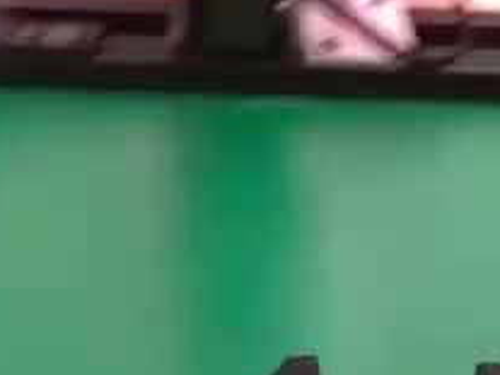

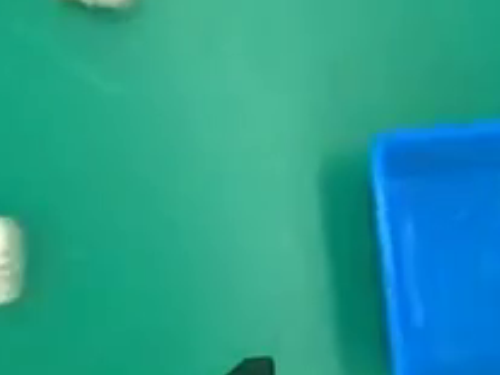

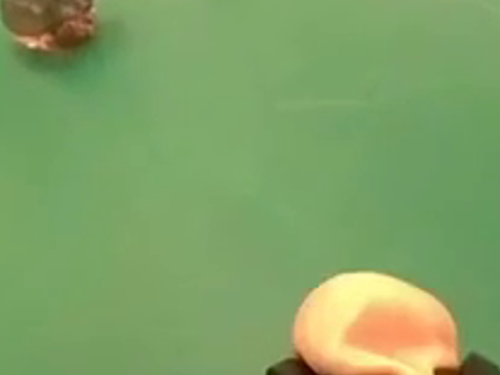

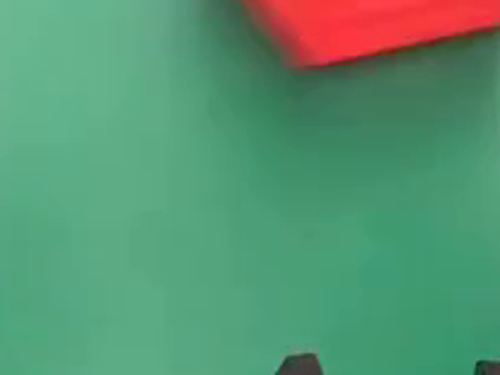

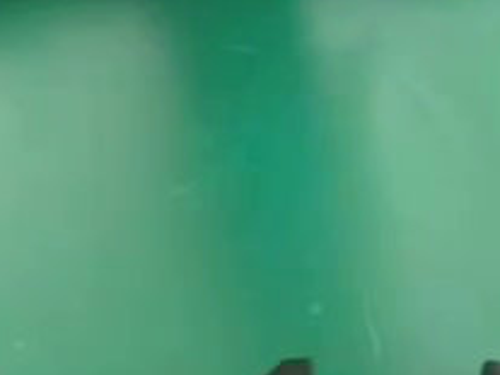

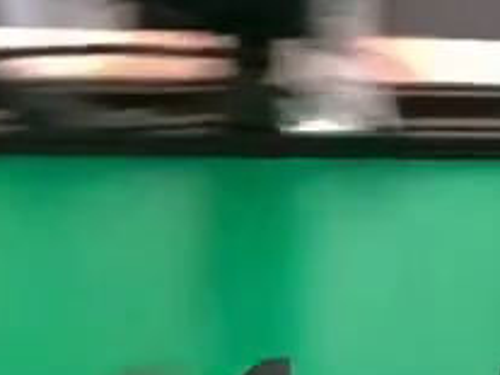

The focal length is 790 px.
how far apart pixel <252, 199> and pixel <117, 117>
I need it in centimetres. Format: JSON {"answer_cm": 10.9}
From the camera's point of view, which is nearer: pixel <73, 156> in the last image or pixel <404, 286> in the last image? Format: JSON {"answer": "pixel <404, 286> in the last image"}
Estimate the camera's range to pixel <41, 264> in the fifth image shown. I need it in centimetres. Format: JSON {"answer_cm": 15.5}
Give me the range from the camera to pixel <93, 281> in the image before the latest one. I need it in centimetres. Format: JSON {"answer_cm": 14.9}
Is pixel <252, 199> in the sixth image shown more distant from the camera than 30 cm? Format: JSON {"answer": true}
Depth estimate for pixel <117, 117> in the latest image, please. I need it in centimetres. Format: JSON {"answer_cm": 53.5}
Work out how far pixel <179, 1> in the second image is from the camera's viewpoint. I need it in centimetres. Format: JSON {"answer_cm": 33.7}
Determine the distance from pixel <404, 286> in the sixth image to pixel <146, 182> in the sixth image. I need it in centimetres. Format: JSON {"answer_cm": 18.0}
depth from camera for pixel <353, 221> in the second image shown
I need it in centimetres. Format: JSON {"answer_cm": 33.3}
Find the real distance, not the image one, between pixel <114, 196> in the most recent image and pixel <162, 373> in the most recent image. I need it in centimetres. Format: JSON {"answer_cm": 14.5}
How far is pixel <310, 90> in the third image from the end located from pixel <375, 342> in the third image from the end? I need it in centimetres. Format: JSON {"answer_cm": 12.3}
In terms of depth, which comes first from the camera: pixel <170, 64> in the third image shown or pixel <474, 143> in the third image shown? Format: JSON {"answer": "pixel <474, 143> in the third image shown"}
